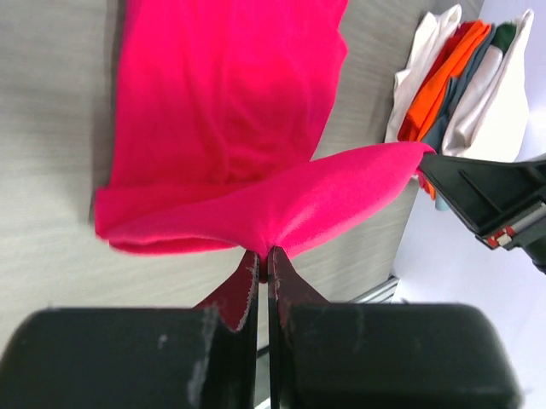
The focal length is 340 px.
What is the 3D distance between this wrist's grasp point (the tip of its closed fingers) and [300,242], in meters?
0.03

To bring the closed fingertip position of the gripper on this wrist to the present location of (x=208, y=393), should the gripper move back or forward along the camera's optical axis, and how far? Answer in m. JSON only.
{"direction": "back", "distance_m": 0.115}

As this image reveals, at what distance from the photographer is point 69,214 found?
23.4 cm

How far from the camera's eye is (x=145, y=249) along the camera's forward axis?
0.27 metres

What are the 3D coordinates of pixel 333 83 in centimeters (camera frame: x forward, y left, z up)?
(37.4, -6.7, 13.7)

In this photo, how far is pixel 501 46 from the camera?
0.43 metres

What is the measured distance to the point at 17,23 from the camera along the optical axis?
7.06 inches

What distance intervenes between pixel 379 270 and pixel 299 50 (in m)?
0.53

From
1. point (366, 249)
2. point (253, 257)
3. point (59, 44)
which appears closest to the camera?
point (253, 257)

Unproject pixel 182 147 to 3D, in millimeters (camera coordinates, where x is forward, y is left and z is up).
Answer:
(274, 75, 48)

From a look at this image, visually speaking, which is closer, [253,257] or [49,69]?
[253,257]

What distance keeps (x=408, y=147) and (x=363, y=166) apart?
0.08 metres

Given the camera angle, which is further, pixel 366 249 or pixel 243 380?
pixel 366 249

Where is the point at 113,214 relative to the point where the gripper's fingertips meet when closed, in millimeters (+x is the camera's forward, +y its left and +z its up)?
(98, 116, 12)

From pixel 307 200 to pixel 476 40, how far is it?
0.42 m

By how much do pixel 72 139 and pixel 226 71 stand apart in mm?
127

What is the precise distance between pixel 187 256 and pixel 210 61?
17.7cm

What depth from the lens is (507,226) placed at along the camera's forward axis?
0.867ft

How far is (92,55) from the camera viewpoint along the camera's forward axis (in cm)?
20.8

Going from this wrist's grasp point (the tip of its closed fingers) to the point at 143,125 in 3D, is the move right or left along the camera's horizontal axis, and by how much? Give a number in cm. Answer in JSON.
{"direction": "left", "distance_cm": 9.2}

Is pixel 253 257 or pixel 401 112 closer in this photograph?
pixel 253 257

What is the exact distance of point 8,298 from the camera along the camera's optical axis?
0.23 meters

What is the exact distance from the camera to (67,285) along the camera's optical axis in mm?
252

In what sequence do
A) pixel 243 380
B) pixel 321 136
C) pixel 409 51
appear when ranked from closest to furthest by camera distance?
pixel 243 380 → pixel 321 136 → pixel 409 51

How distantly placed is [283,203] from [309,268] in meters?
0.34

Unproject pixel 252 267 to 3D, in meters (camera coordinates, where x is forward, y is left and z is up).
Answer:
(0.107, 0.007, -0.020)

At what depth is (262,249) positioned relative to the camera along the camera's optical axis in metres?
0.13
